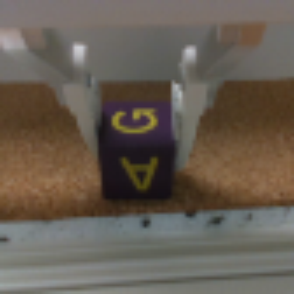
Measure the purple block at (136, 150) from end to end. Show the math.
Physical size ≈ 4.7 cm
Edges: (136, 103), (136, 197)
Apparent size = 197 - 103 = 94 px
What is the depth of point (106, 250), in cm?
16.7
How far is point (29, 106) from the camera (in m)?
0.341
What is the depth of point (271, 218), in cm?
18.6
